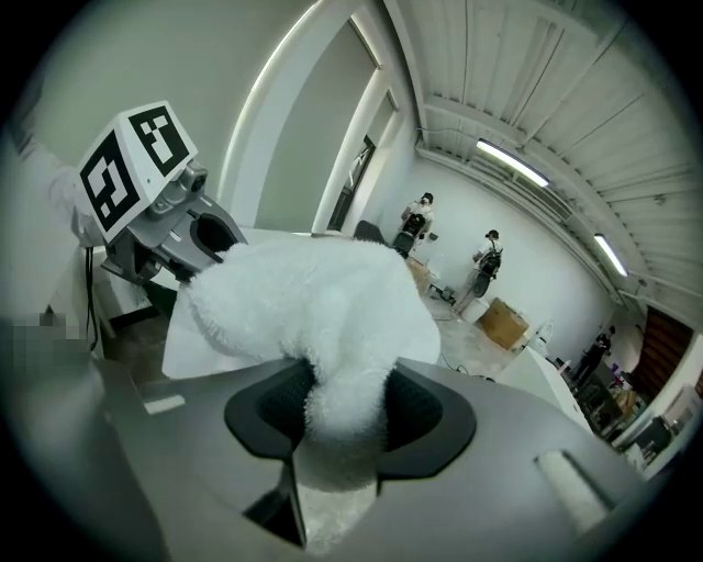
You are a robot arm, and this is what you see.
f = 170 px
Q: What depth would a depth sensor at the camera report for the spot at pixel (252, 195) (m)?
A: ~0.91 meters
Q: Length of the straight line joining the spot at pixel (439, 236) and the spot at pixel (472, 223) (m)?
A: ~0.71 meters
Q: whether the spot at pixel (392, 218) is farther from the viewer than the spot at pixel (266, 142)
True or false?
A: True
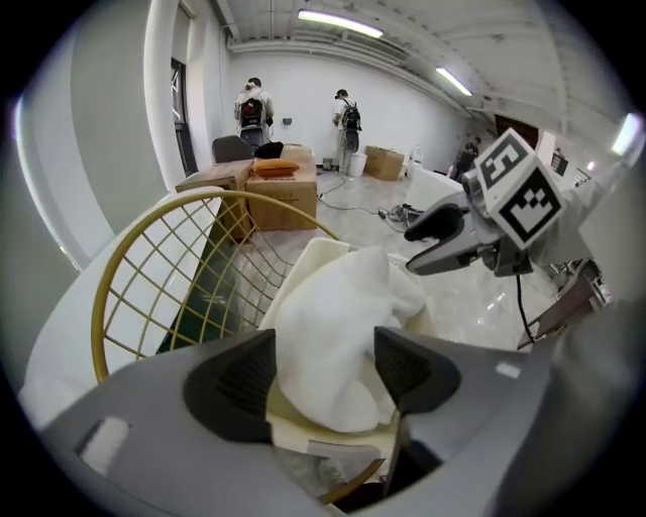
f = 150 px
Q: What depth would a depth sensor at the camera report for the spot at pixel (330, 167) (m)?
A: ~3.05 meters
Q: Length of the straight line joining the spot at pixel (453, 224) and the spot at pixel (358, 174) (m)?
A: ~3.18 meters
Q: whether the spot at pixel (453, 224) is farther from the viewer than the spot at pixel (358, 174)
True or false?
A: False
